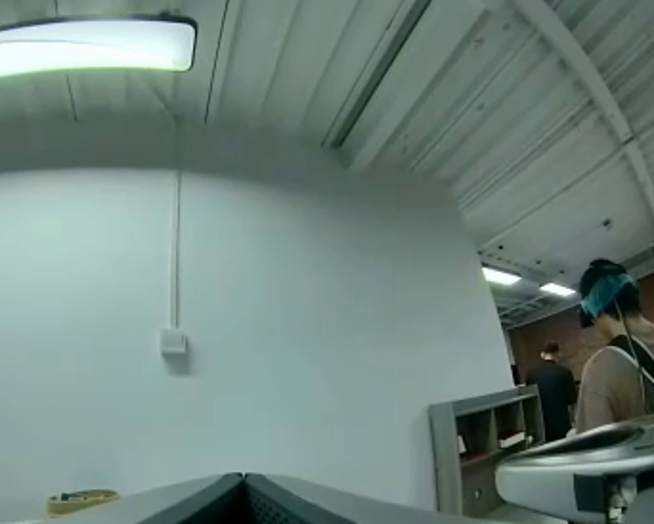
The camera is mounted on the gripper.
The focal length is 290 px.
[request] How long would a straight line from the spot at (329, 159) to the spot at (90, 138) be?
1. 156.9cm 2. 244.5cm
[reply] 1.
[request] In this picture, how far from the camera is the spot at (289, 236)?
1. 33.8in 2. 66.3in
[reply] 2.
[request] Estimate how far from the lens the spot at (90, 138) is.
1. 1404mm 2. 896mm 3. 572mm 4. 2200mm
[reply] 1.
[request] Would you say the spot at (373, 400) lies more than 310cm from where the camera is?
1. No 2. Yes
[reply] 1.
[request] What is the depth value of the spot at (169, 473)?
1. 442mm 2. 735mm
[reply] 2.
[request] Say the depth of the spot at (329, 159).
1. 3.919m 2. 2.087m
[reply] 2.
